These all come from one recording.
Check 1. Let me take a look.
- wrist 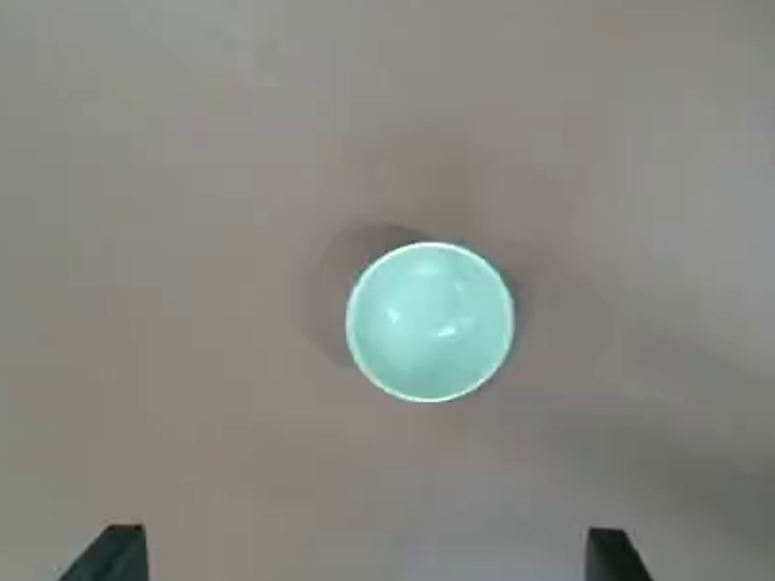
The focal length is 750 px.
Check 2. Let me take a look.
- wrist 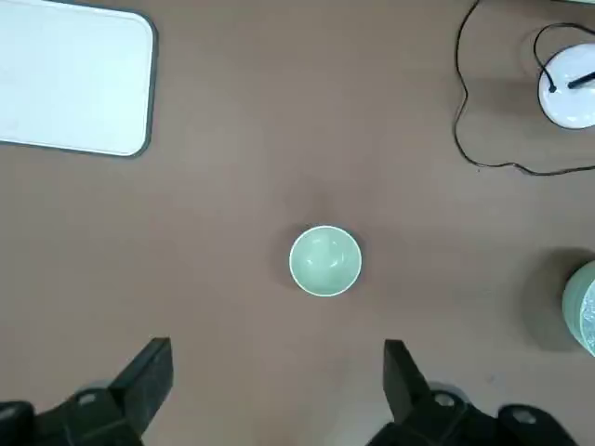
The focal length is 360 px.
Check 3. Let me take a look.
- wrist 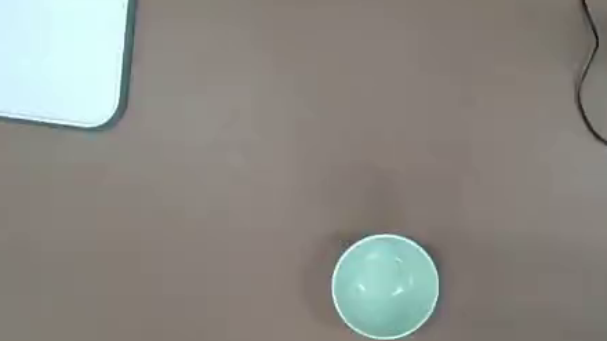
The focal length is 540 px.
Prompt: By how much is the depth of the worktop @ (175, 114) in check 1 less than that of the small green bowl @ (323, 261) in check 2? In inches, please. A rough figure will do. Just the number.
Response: 4

